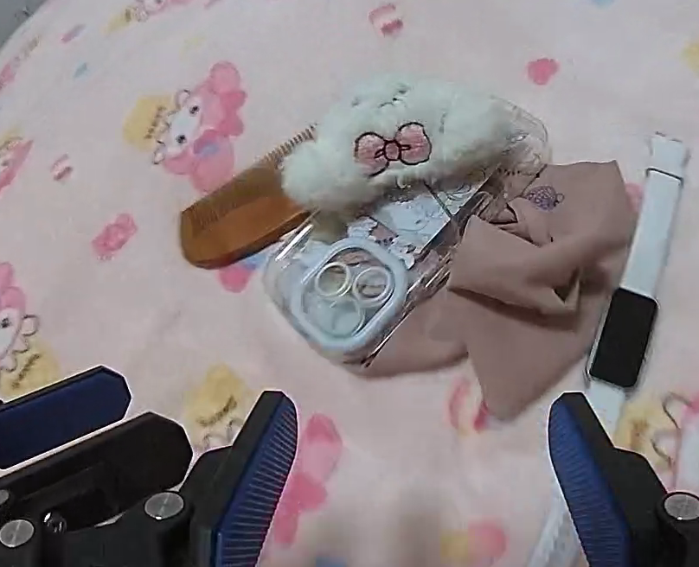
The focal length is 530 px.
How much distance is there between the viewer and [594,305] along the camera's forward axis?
0.654ft

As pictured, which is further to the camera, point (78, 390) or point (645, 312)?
point (645, 312)

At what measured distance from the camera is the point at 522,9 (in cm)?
26.7

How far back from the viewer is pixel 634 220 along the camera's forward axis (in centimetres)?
20.8

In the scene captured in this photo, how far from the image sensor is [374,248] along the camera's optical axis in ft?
0.789

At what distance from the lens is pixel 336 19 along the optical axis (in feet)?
1.018

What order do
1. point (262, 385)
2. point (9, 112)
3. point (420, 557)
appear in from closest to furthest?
point (420, 557) < point (262, 385) < point (9, 112)

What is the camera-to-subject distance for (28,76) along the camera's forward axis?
44.8cm

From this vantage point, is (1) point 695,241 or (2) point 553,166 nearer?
(1) point 695,241

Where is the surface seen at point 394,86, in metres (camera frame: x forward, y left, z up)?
(0.233, -0.019, 0.091)

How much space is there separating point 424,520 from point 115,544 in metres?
0.149

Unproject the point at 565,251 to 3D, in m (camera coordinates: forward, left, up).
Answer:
(0.196, -0.084, 0.012)

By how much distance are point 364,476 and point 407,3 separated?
0.871 ft

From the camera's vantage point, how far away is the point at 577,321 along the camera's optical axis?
0.199 metres

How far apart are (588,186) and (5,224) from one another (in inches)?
14.81

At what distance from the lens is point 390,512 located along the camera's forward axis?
197mm

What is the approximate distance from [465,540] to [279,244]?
17.0 cm

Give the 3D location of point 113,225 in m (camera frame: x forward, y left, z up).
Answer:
(0.310, 0.148, 0.035)

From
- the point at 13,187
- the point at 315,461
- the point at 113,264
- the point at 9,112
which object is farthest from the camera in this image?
the point at 9,112

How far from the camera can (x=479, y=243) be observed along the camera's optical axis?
0.208 m

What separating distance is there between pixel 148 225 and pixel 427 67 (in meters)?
0.187

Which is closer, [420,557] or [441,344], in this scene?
[420,557]

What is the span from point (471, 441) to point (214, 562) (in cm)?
15.0
